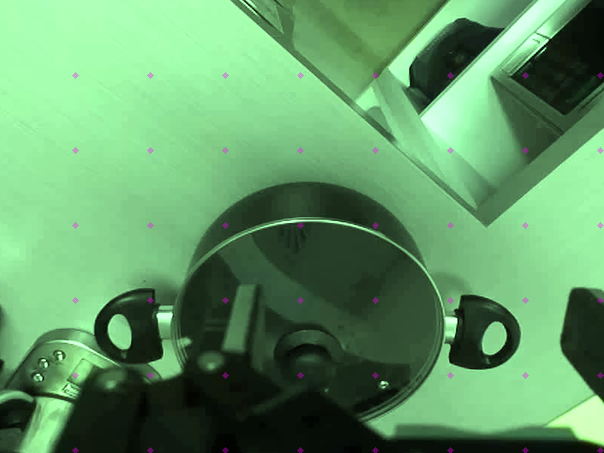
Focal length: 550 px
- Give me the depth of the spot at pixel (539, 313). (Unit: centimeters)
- 62.2 cm
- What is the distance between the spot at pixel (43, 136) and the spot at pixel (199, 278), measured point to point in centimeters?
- 20.5 cm
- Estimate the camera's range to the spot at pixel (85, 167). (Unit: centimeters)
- 53.9 cm
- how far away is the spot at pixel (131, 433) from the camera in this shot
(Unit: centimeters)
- 9.3 cm
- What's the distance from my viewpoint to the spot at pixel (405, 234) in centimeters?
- 49.1 cm
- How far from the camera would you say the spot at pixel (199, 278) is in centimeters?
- 48.5 cm
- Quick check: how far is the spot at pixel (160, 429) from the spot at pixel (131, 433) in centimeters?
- 1.7 cm
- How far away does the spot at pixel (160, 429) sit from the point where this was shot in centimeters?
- 10.8 cm
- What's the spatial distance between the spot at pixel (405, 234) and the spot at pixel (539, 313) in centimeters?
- 24.0 cm
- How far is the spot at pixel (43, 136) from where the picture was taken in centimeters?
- 52.5 cm
